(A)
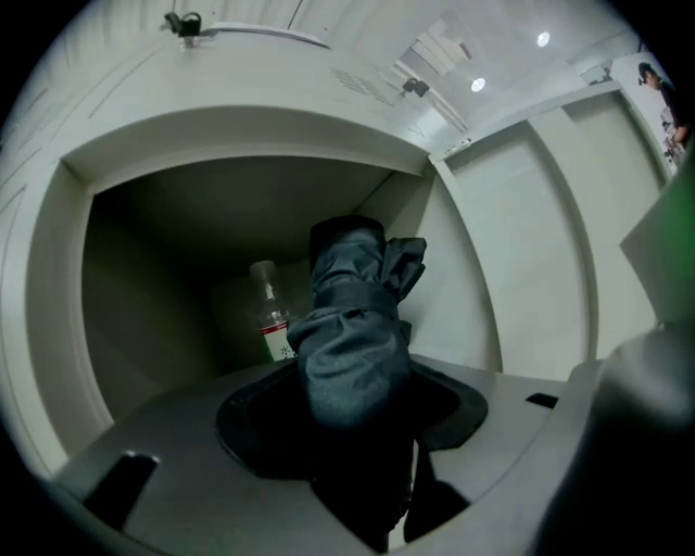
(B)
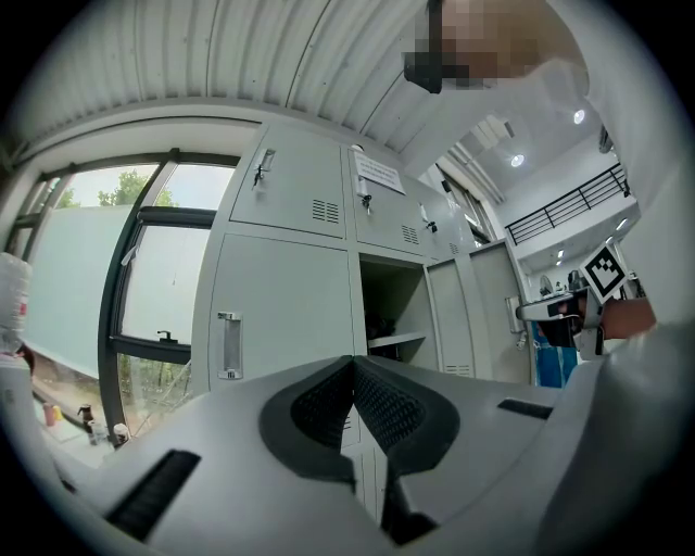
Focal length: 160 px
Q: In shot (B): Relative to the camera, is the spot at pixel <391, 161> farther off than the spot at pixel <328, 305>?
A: yes
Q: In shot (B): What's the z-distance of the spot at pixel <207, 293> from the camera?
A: approximately 0.221 m
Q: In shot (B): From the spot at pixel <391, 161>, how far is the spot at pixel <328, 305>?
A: approximately 1.635 m
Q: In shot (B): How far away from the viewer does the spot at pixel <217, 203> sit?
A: approximately 0.867 m
